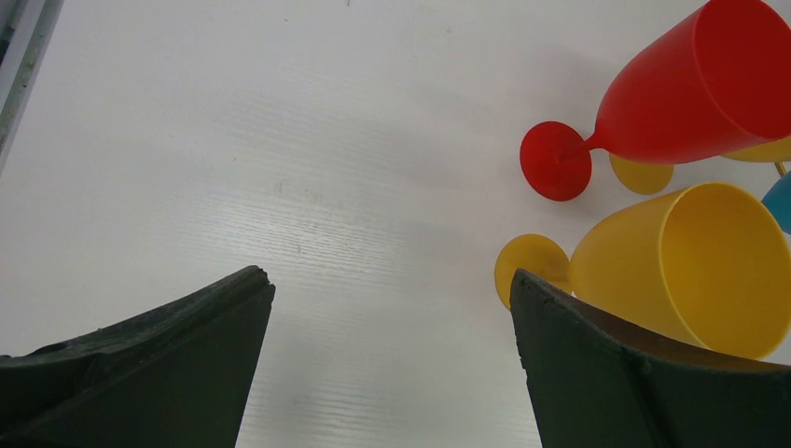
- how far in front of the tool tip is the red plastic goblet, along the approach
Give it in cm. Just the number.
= 10.0
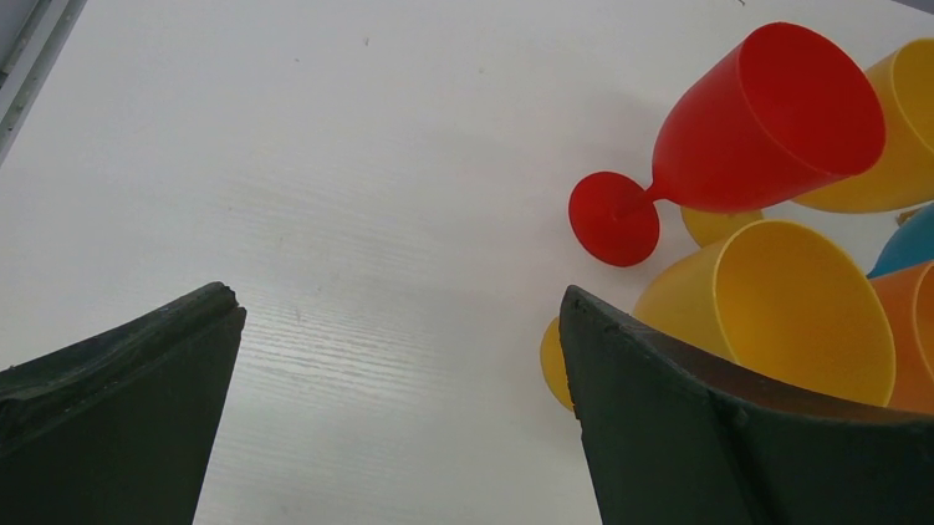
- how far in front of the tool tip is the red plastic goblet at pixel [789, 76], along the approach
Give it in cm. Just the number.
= 16.4
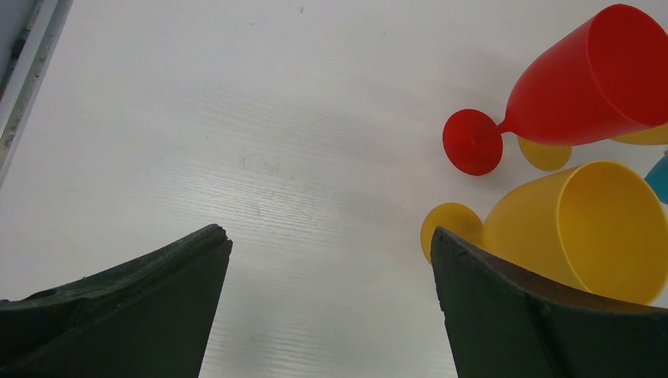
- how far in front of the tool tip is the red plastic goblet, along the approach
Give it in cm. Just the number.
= 10.1
